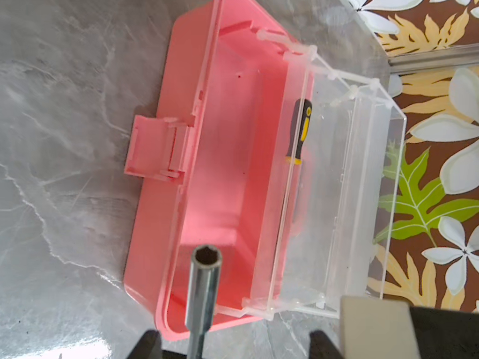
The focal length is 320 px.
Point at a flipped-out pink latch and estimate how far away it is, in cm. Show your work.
Location: (162, 139)
Opposite edges: (154, 178), (166, 117)
Size in the image = √((166 - 154)² + (178 - 117)²) = 62 px
Physical size ≈ 4.7 cm
Distance from the camera = focal length × physical size / size in the image = 320 × 4.7 / 62 = 24.3 cm
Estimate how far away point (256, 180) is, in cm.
37.7
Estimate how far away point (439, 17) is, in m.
0.60
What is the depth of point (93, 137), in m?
0.25
